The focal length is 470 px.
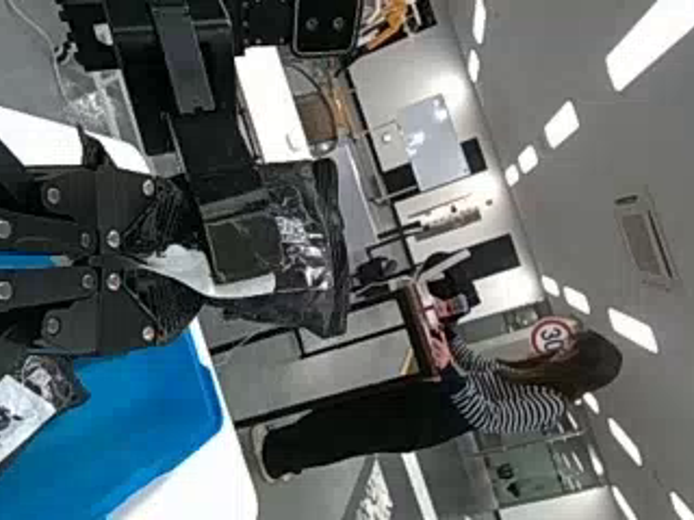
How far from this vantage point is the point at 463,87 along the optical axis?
6.577 m

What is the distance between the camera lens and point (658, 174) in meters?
3.359

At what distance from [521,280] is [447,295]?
5.112 metres

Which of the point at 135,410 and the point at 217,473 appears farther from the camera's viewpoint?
the point at 217,473

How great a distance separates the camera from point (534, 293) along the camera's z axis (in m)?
7.010

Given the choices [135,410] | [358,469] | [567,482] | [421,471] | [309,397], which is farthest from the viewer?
[567,482]

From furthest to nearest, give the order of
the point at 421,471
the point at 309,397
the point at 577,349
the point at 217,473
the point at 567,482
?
the point at 567,482 > the point at 421,471 > the point at 309,397 > the point at 577,349 > the point at 217,473

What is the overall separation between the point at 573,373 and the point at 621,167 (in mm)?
2817

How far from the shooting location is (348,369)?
3.872 meters

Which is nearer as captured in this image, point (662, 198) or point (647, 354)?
point (662, 198)

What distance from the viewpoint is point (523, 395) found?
67.90 inches

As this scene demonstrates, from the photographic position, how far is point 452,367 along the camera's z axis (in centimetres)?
179.1

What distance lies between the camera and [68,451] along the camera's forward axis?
44.7 cm

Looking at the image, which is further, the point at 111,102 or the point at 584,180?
the point at 584,180

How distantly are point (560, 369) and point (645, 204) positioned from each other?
2578 millimetres

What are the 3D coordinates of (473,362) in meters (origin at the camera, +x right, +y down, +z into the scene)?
(0.522, 0.425, 1.931)

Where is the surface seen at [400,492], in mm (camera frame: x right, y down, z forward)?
(464, 2037, 4095)

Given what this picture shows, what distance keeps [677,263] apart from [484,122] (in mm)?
3766

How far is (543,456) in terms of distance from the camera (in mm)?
6777

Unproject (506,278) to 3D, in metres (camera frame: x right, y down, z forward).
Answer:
(2.401, 0.278, 7.057)

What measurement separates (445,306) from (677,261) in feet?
7.690

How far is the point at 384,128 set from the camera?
22.375 ft

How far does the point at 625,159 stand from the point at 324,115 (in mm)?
2551
